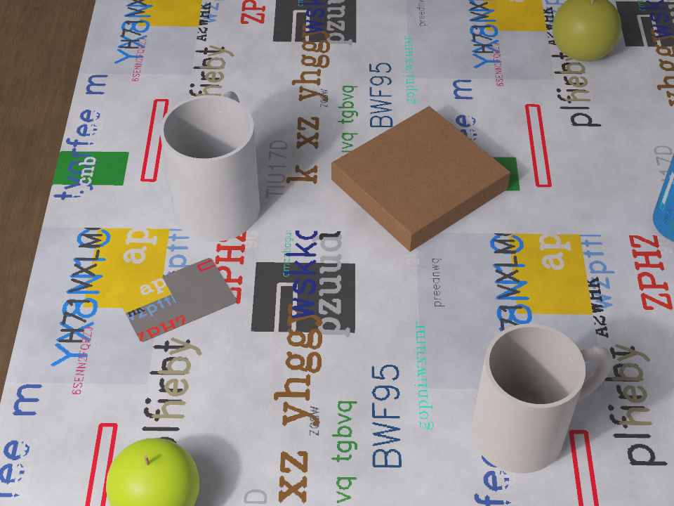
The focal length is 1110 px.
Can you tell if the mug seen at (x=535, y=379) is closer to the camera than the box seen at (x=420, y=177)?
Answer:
yes
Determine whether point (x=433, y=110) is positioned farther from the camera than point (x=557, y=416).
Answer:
yes
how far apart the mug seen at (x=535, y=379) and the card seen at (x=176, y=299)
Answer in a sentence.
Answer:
As the crow flies, the mug seen at (x=535, y=379) to the card seen at (x=176, y=299) is 299 mm.
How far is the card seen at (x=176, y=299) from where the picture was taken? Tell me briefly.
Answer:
The depth of the card seen at (x=176, y=299) is 917 mm.
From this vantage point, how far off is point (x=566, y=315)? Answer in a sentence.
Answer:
In this image, the depth of point (x=566, y=315) is roughly 911 mm.
